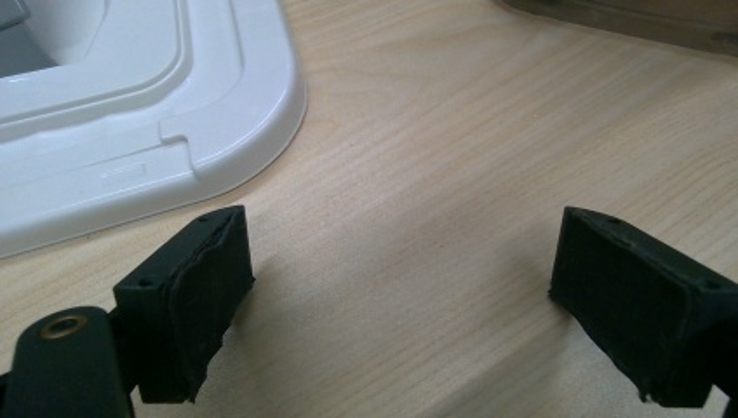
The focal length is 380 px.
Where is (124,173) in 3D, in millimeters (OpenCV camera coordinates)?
(-70, -10, 107)

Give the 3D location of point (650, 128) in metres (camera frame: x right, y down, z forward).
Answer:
(0.096, -0.028, 0.128)

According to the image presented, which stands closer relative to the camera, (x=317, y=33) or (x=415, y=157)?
(x=415, y=157)

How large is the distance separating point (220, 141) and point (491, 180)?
8.3 cm

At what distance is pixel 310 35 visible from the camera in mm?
149

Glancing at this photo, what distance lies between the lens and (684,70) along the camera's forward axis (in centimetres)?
14.1

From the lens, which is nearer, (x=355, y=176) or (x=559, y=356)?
(x=559, y=356)

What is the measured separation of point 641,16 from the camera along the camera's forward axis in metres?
0.147

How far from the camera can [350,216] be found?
0.370 ft

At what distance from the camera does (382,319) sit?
0.099m

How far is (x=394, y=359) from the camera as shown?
9.5 cm

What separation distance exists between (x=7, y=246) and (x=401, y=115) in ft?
0.399

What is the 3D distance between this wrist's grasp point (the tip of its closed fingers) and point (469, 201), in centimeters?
2.3

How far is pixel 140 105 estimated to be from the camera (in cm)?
12.3

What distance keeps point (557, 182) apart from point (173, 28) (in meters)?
0.142

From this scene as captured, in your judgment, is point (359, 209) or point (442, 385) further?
point (359, 209)

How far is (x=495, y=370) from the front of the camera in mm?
93

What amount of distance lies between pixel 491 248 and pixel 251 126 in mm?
79

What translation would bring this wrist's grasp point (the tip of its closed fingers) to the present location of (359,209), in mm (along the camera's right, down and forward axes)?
(-13, -7, 0)

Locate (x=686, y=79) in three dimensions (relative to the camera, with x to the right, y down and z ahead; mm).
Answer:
(118, -48, 139)

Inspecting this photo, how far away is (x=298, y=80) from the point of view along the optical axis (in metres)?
0.126

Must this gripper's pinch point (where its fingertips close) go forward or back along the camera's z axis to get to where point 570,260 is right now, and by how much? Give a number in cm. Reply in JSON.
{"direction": "back", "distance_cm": 2.9}

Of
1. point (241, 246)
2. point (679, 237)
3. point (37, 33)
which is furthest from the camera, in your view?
point (37, 33)

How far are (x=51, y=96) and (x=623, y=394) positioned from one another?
0.185m

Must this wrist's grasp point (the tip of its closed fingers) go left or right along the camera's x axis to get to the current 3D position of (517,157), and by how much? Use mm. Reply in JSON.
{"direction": "right", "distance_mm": 39}

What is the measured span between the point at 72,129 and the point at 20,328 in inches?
2.39

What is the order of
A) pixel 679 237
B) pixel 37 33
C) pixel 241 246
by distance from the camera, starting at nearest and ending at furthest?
pixel 241 246 → pixel 679 237 → pixel 37 33
